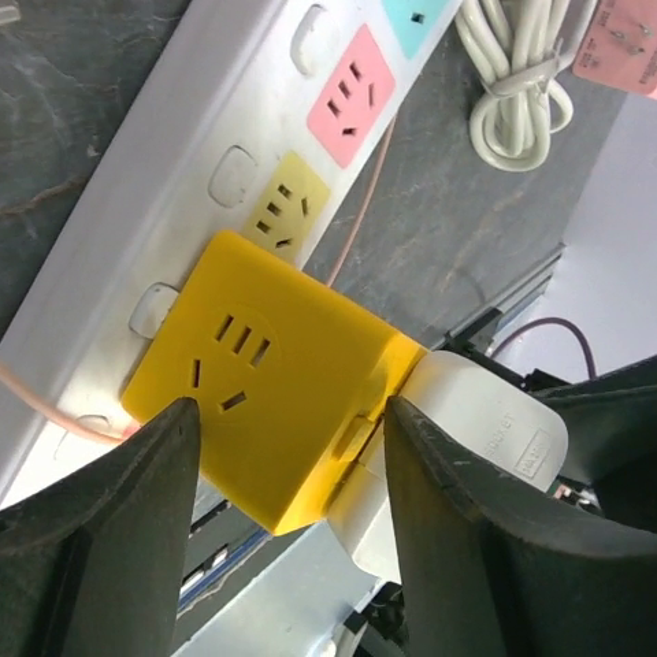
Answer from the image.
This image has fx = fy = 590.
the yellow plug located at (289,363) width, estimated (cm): 6.2
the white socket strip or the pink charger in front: white socket strip
